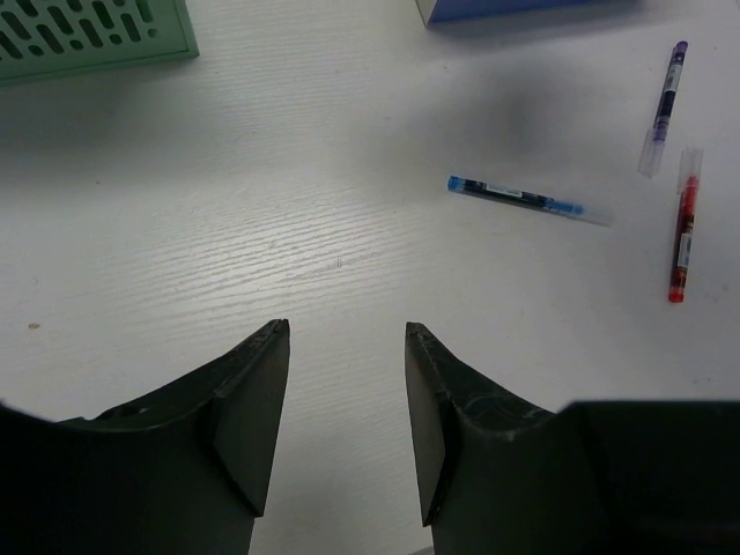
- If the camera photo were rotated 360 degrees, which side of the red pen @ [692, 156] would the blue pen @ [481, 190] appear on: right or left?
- Left
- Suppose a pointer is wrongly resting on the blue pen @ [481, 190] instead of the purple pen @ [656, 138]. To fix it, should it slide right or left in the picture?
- Right
